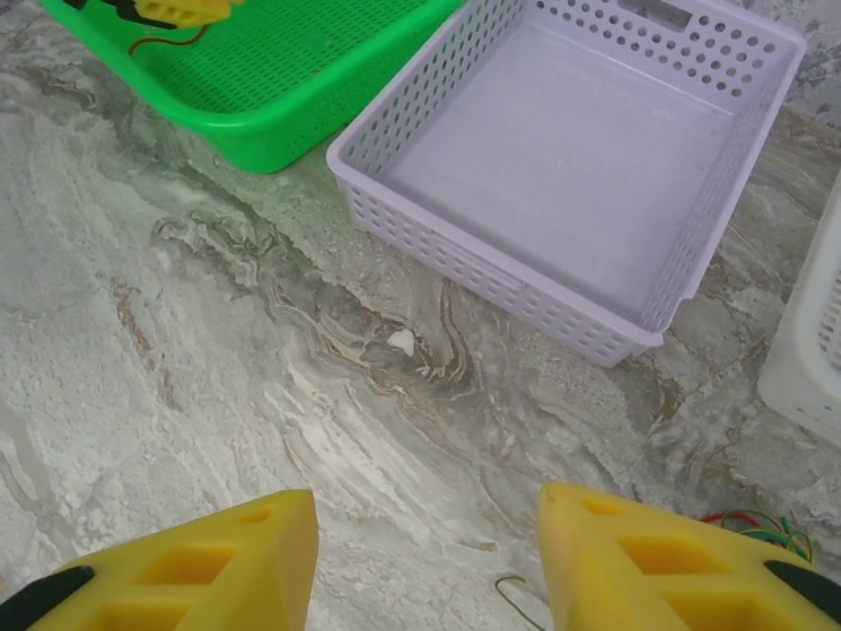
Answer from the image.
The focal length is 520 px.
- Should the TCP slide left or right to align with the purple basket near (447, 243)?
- Right.
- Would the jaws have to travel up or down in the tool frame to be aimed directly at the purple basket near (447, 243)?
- Down.
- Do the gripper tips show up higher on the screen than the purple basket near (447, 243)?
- No.
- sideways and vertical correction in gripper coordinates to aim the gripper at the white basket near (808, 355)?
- Right 21.1 cm / down 6.6 cm.
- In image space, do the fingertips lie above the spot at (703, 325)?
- No.
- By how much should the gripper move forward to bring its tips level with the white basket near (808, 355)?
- 17.2 cm.
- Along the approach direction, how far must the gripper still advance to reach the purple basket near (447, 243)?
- 25.5 cm.
